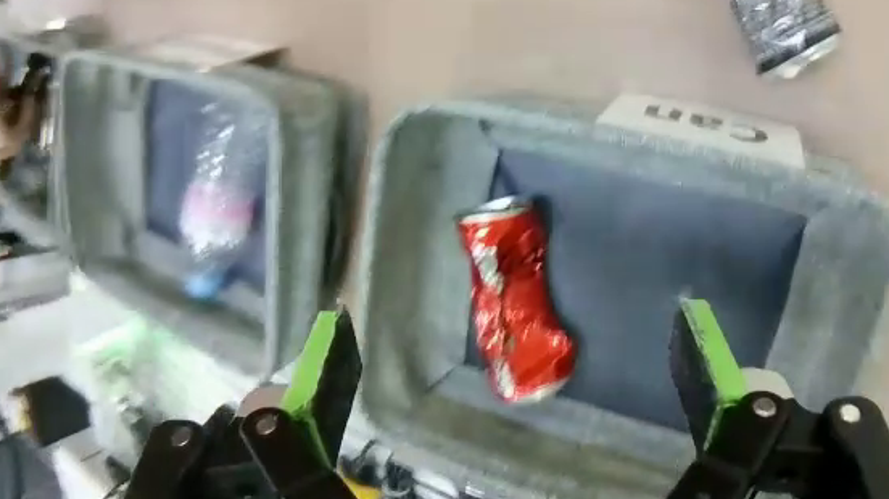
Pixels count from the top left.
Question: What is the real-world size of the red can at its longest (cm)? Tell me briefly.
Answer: Approximately 12.7 centimetres.

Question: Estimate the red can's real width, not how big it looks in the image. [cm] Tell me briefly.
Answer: About 4.7 centimetres across.

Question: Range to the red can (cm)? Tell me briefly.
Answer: 34.8 centimetres or so.

